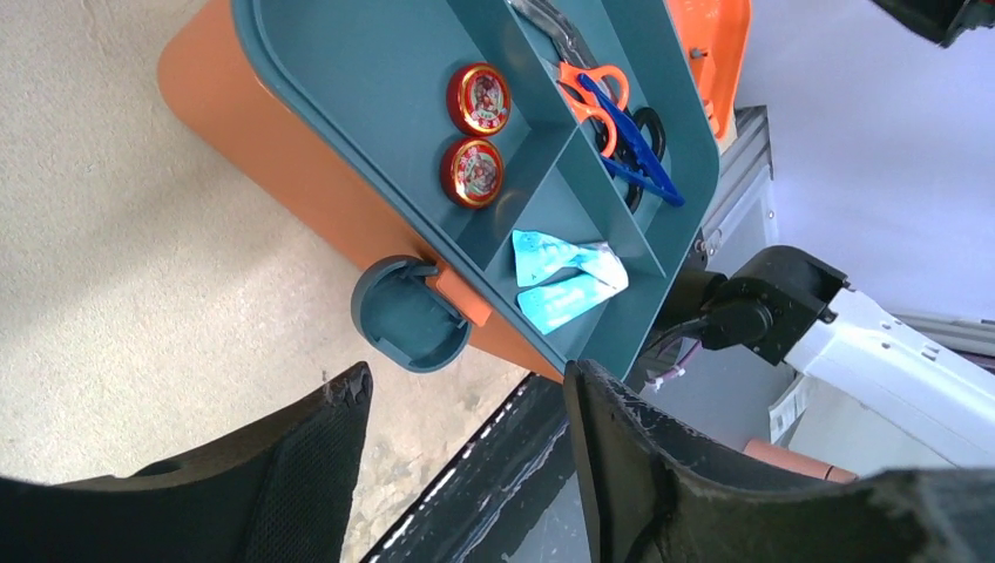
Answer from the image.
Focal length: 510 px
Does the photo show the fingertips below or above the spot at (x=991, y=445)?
The fingertips appear above the spot at (x=991, y=445) in the photo.
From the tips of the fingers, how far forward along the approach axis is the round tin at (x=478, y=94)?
9.1cm.
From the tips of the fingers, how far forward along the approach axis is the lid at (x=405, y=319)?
3.0cm.
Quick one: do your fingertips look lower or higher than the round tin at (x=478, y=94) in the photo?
The fingertips are lower in the photo.
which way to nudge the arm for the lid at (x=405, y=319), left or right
Left, no doubt.
